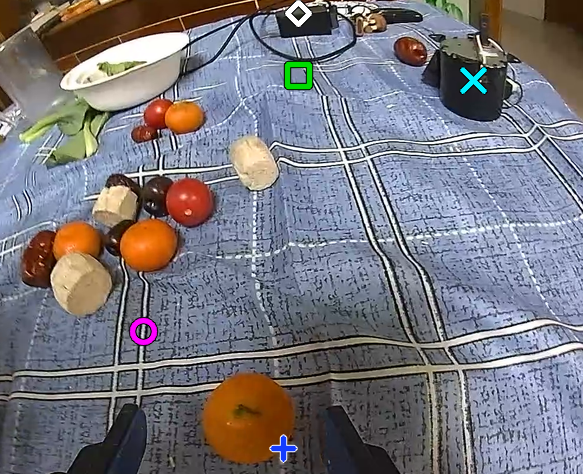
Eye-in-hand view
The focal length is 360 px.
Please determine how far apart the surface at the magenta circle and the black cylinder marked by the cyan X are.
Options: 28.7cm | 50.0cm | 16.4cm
28.7cm
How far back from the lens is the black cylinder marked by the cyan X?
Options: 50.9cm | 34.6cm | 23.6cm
23.6cm
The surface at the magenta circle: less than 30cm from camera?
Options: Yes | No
Yes
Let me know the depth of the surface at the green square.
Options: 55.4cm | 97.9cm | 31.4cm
31.4cm
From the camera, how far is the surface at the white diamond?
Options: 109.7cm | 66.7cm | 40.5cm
40.5cm
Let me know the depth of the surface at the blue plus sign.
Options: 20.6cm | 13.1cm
13.1cm
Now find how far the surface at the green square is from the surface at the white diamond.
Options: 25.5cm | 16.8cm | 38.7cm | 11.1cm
16.8cm
